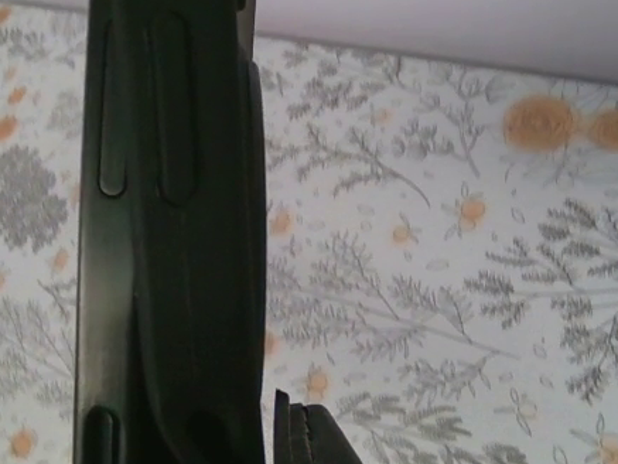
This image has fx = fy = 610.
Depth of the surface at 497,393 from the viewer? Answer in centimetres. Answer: 30.9 centimetres
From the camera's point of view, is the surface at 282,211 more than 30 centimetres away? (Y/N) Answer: Y
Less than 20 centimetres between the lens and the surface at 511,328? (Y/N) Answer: N
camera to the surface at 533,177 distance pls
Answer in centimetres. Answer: 35.3 centimetres
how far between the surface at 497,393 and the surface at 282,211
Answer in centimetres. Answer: 16.9 centimetres
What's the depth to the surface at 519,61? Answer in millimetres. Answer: 392 millimetres
